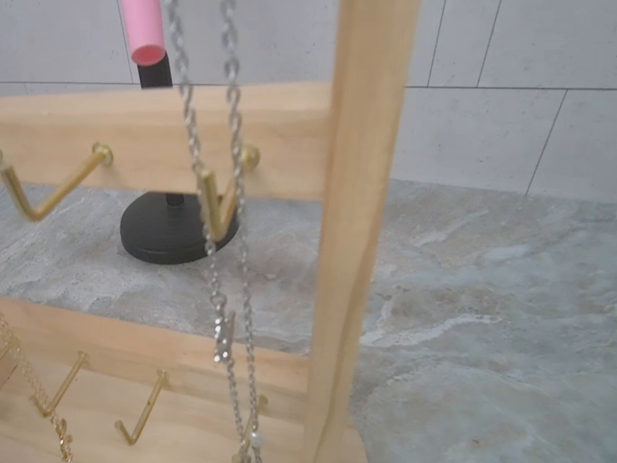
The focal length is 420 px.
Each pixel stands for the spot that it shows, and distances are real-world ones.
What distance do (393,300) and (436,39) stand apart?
20.9 cm

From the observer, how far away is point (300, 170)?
9.9 centimetres

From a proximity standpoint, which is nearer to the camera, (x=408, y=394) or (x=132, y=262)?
(x=408, y=394)

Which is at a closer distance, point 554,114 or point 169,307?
point 169,307

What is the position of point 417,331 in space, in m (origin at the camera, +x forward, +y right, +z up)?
(0.300, 0.066, -0.063)

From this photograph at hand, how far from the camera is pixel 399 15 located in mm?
75

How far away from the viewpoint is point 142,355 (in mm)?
152

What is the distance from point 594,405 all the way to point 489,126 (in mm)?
233

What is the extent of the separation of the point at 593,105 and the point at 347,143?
1.261 ft

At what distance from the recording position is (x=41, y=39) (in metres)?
0.516

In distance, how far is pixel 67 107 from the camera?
0.332ft

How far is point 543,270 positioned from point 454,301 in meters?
0.071

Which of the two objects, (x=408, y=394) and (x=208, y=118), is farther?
(x=408, y=394)

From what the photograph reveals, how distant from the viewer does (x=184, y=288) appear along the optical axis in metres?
0.325

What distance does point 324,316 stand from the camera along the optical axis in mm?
110

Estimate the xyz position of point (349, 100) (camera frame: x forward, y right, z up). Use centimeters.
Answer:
(8.2, 0.6, 2.1)

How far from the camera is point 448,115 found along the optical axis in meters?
0.429
